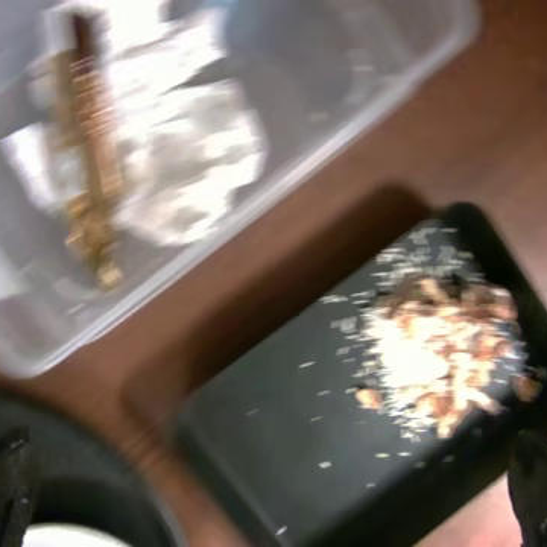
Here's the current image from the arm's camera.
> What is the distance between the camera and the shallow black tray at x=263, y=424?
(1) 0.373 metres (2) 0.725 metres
(1)
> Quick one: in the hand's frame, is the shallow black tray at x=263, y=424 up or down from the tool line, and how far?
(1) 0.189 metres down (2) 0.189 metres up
(1)
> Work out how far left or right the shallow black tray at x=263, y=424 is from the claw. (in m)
0.007 metres to the left.
